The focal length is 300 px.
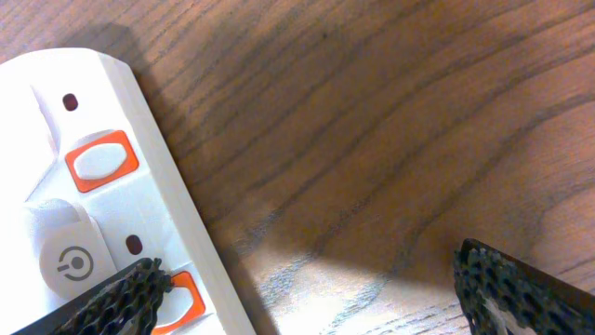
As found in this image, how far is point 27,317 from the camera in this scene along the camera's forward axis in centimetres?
7.2

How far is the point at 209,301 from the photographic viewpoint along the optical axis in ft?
0.332

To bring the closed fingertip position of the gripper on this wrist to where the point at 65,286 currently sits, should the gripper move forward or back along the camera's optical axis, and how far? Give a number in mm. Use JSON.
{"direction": "back", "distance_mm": 20}

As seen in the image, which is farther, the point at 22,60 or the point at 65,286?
the point at 22,60

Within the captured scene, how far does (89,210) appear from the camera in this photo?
100 millimetres

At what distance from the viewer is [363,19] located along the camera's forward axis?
0.107m

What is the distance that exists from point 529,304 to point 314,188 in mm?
68

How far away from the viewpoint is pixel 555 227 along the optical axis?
0.315 ft

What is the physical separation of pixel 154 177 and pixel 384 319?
0.096 m

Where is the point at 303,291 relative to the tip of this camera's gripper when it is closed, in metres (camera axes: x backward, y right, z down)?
(-0.018, 0.003, 0.012)

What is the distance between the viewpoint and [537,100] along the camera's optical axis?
3.80 inches

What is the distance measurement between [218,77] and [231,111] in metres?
0.014

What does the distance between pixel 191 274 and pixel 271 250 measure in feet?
0.097

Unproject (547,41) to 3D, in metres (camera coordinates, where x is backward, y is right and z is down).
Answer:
(-0.096, 0.081, -0.040)

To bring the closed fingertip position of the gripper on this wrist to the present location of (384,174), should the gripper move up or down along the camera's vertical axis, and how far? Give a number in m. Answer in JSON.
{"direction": "up", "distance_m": 0.032}

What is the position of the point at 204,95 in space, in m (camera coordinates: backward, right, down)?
(-0.120, -0.036, -0.028)

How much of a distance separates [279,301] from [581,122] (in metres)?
0.118

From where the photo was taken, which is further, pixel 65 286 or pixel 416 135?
pixel 416 135

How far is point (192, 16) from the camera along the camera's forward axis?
0.121m

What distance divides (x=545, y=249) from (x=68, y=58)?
0.173 m

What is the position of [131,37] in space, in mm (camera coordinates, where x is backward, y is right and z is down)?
(-126, -69, -54)

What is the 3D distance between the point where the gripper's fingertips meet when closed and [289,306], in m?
0.027

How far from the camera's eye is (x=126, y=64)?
0.396 ft

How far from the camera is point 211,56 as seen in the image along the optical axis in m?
0.119
